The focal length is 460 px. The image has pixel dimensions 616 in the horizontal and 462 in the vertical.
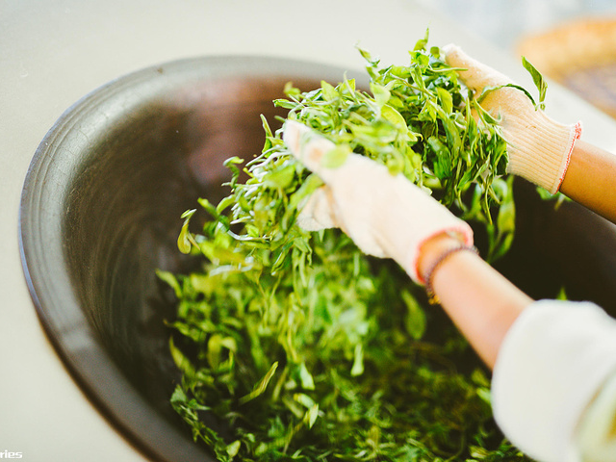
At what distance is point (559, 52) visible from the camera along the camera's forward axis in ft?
6.53

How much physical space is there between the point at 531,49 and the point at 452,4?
1180 millimetres

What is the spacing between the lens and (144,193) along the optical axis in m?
0.80

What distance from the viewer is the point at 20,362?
52 centimetres

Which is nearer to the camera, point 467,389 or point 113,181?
point 113,181

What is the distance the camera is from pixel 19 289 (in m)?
0.57

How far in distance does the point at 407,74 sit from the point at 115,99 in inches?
18.1

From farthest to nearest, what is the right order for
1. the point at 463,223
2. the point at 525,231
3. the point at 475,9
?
the point at 475,9 → the point at 525,231 → the point at 463,223

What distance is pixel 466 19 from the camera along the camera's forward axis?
2.83 m

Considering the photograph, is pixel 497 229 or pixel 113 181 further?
pixel 497 229

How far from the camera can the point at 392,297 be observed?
107 centimetres

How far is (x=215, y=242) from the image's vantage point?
60 centimetres

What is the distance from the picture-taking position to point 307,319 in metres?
0.94

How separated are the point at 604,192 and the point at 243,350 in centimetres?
69

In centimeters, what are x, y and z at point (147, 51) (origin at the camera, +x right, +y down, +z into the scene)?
(-31, -35, 89)

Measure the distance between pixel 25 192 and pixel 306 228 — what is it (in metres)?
0.37

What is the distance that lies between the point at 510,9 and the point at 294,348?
3.04 meters

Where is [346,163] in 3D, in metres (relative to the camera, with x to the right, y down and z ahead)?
(0.04, -0.07, 0.51)

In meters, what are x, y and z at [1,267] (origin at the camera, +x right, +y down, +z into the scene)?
(-0.39, 0.05, 0.58)

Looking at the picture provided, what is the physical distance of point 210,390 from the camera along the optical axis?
2.79 feet

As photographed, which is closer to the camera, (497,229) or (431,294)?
(431,294)

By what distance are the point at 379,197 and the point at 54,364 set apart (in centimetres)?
42

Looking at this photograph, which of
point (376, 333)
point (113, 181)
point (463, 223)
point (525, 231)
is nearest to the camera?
point (463, 223)
